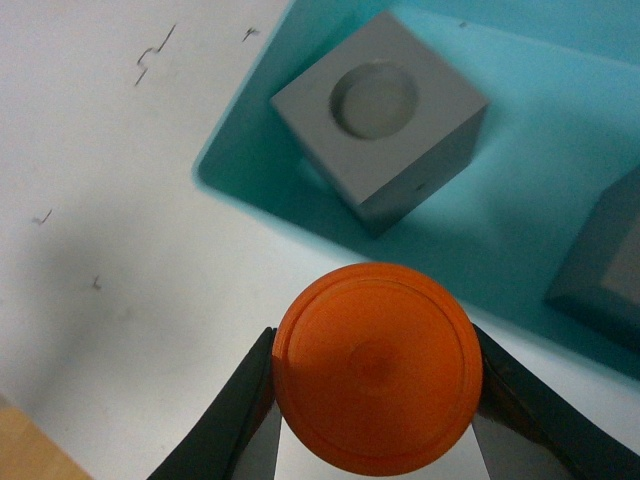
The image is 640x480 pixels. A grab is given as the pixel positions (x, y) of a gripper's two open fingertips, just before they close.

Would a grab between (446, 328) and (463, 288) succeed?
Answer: No

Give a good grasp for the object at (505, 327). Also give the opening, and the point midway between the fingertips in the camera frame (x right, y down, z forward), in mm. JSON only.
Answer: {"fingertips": [[489, 354], [514, 308]], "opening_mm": 29, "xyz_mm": [98, 47, 215]}

